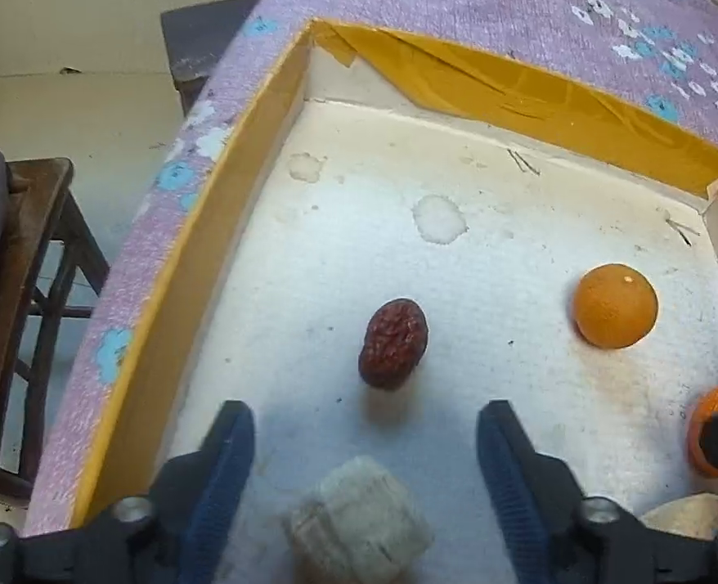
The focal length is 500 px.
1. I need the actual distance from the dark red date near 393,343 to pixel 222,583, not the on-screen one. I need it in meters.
Approx. 0.087 m.
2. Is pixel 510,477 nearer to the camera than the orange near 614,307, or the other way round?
Pixel 510,477.
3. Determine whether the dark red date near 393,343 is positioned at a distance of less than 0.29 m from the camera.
Yes.
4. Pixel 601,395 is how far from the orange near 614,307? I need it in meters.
Approx. 0.033 m.
